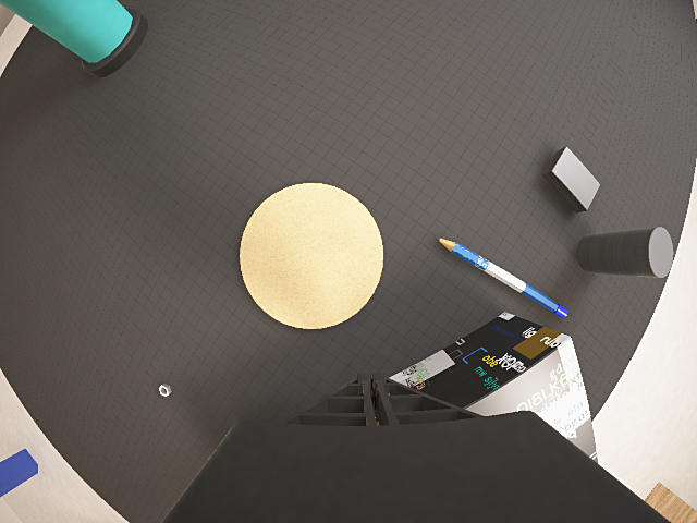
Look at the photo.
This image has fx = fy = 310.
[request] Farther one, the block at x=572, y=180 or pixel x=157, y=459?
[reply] pixel x=157, y=459
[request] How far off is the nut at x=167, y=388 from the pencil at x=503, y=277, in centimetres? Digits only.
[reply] 28.4
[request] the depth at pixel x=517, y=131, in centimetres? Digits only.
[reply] 21.2
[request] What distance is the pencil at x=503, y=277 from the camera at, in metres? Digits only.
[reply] 0.207
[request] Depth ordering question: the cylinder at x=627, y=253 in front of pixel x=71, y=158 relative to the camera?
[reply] yep
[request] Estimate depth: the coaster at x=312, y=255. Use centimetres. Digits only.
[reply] 21.6
